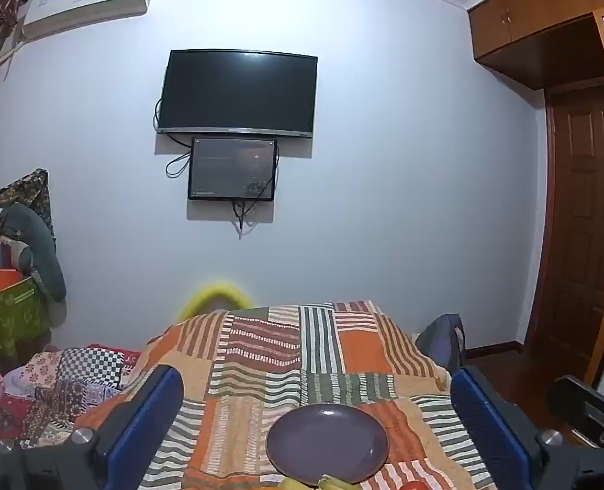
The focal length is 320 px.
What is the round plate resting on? A striped patchwork cloth
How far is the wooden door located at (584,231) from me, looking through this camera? That's 1.5 meters.
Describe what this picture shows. A robot gripper's view of a room, with a dark plate on a patchwork cloth in front, two screens mounted on a pale wall, and a wooden door on the right.
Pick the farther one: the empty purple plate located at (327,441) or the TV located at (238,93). I think the TV.
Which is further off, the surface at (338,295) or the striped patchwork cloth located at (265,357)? That would be the surface at (338,295).
